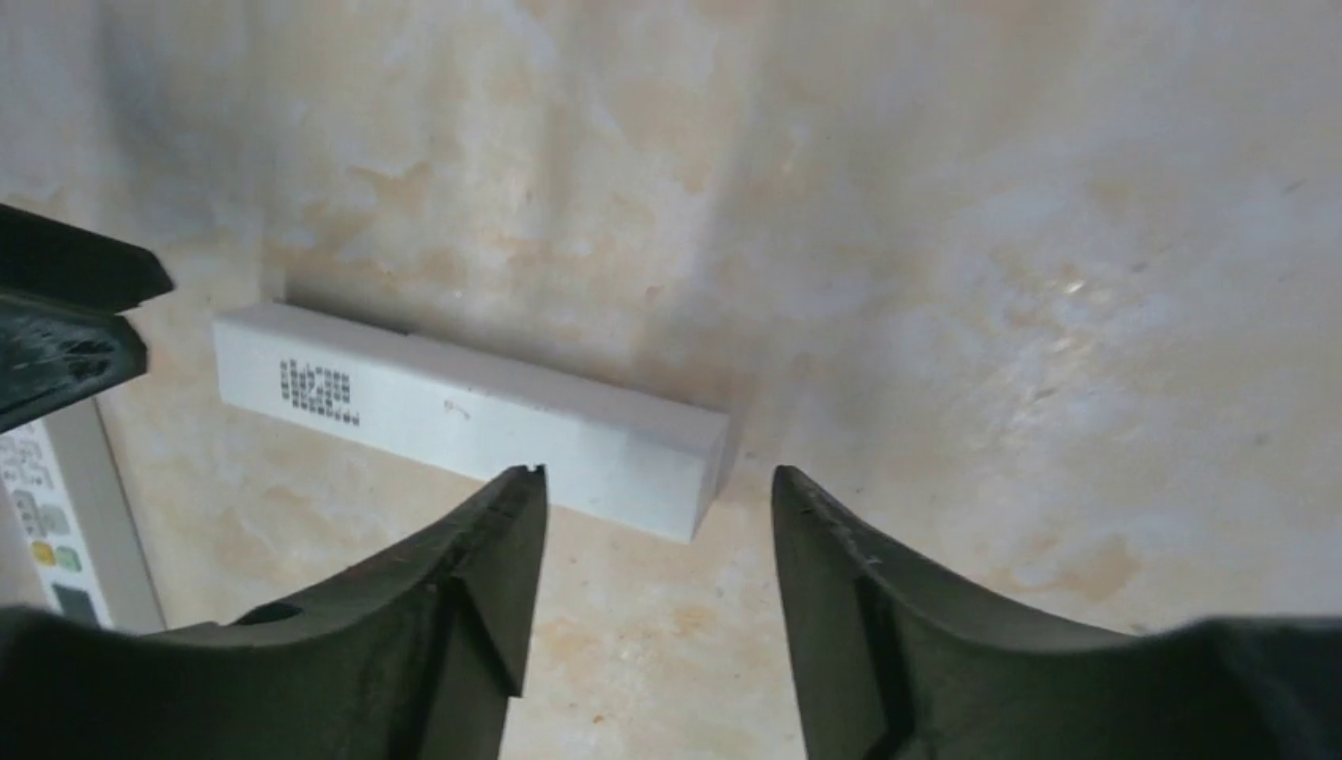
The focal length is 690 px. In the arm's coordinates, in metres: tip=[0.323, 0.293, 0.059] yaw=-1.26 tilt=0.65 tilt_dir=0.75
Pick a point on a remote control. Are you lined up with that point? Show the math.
Remote control: pixel (57, 467)
Where the gripper would land, going straight down: (683, 442)
Offset right in the picture ≈ -0.246 m
Offset up in the picture ≈ -0.042 m
Picture right, in the arm's axes = (cos(yaw), sin(yaw)) = (cos(-1.26), sin(-1.26)) = (0.306, -0.952)
Picture up, in the arm's axes = (-sin(yaw), cos(yaw)) = (0.952, 0.306)
Move = offset right × picture right + offset up × picture up = -0.246 × (0.306, -0.952) + (-0.042) × (0.952, 0.306) = (-0.115, 0.221) m
Target = tip + move = (0.323, 0.293) + (-0.115, 0.221) = (0.208, 0.514) m
Length of the move = √((-0.115)² + 0.221²) = 0.249 m
Lined up (within 0.02 m)? 0.249 ≥ 0.02, so no
